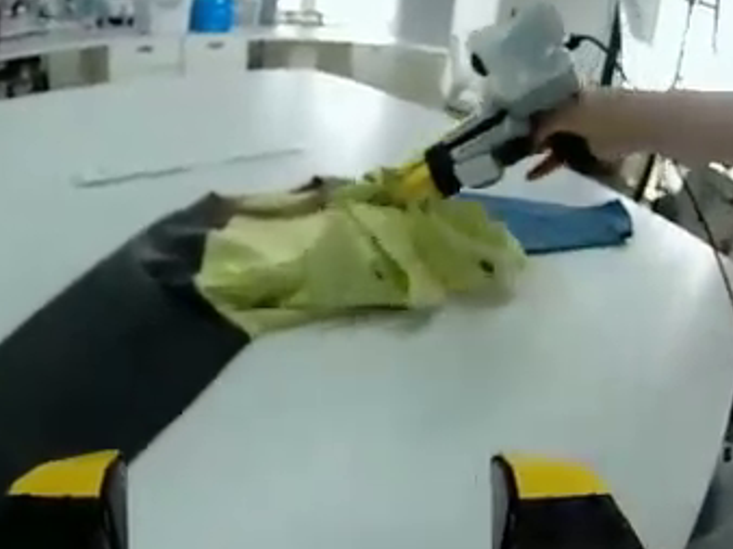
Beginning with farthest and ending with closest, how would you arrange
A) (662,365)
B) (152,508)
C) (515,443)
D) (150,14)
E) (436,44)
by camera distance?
(436,44), (150,14), (662,365), (515,443), (152,508)

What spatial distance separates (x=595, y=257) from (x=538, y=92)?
0.227 metres

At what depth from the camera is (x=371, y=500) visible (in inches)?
7.95

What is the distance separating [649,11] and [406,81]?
2427mm

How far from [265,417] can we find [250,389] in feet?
0.069

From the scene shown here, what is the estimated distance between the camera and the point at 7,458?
0.156m

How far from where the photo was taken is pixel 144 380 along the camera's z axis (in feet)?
0.732

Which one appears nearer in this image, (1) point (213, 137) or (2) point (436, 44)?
(1) point (213, 137)

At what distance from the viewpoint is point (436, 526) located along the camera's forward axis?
0.641 feet

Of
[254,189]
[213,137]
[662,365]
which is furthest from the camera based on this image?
[213,137]

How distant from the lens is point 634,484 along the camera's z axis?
0.224 meters

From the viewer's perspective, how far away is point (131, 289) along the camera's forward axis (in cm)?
28.2

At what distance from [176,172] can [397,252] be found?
28.8cm

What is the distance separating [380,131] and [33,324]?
2.008 feet

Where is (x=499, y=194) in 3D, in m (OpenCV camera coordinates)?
(0.174, -0.102, 0.574)

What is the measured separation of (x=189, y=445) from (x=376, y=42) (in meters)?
3.287

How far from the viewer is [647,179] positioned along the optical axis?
1690mm

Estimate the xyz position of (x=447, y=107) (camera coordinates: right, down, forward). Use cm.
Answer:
(66.8, -130.8, 344.7)

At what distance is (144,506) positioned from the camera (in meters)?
0.169

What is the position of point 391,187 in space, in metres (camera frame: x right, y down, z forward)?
(0.021, -0.071, 0.375)

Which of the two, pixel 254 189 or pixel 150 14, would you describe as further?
pixel 150 14

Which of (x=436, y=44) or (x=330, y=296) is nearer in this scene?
(x=330, y=296)

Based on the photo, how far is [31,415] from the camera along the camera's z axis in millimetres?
181
